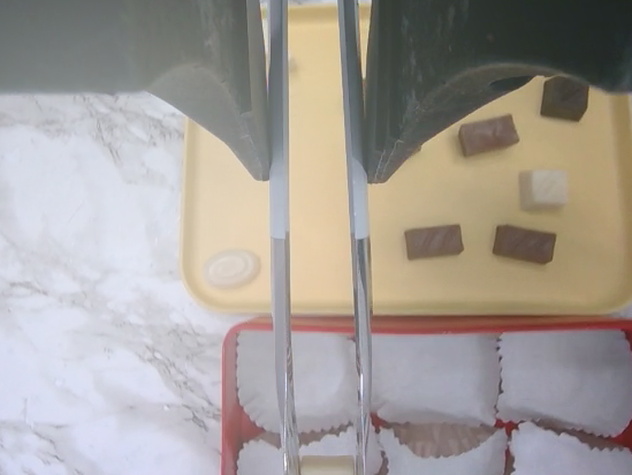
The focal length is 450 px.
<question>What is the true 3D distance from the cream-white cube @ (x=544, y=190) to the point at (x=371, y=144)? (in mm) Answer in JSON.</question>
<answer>{"value_mm": 218}</answer>
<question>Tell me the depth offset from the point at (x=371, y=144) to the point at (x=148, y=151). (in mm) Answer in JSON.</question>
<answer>{"value_mm": 201}</answer>
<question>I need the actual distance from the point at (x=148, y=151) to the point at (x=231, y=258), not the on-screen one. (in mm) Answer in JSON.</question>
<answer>{"value_mm": 107}</answer>
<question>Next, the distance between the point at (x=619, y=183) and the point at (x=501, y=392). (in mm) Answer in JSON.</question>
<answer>{"value_mm": 164}</answer>
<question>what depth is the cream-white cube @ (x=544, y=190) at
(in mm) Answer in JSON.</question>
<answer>{"value_mm": 300}</answer>
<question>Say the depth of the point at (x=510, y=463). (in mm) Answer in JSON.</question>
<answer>{"value_mm": 275}</answer>
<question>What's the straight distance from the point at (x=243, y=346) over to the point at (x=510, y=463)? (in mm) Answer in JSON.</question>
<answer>{"value_mm": 178}</answer>
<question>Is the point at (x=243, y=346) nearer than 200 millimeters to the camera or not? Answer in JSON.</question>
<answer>{"value": false}</answer>
